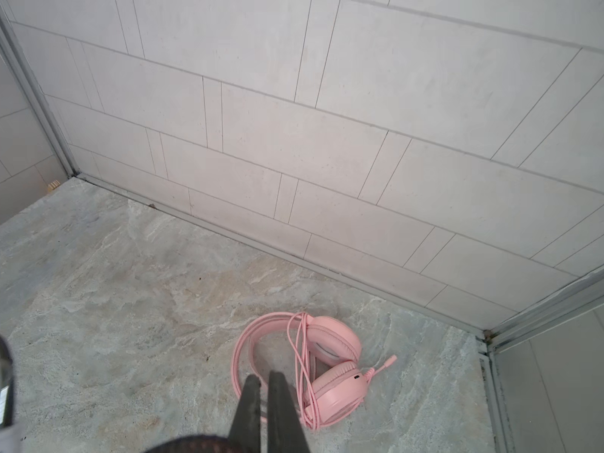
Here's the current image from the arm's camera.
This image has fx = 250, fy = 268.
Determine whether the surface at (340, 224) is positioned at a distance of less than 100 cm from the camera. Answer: Yep.
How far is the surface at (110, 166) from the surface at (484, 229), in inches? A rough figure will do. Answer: 35 in.
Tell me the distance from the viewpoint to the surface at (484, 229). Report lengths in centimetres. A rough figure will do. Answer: 50 cm.
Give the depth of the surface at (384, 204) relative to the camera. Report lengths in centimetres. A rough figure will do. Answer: 52 cm.
